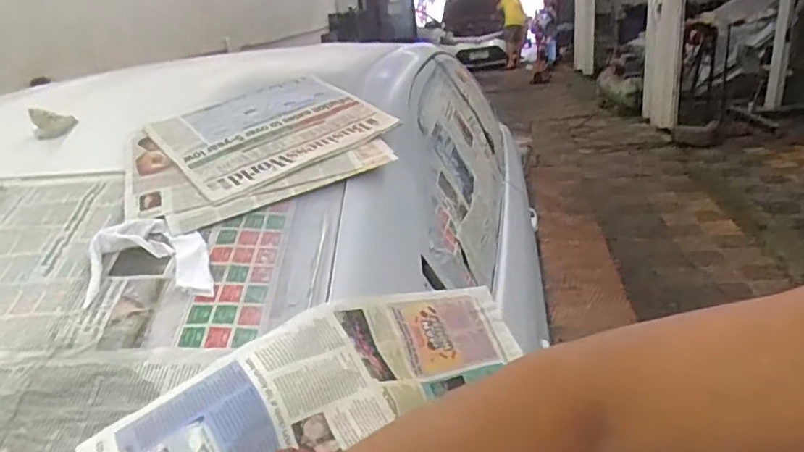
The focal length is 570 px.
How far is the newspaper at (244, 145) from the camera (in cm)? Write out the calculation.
Edge pixels: (123, 209), (400, 121)
True size: about 44.1 cm
Size in the image = sqrt((400 - 123)^2 + (209 - 121)^2) = 291 px
Depth = focal length * true size / size in the image = 570 * 44.1 / 291 = 86.4 cm
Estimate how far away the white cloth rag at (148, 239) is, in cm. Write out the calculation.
Edge pixels: (89, 264), (208, 253)
True size: about 14.2 cm
Size in the image = sqrt((208 - 89)^2 + (264 - 253)^2) = 120 px
Depth = focal length * true size / size in the image = 570 * 14.2 / 120 = 67.5 cm
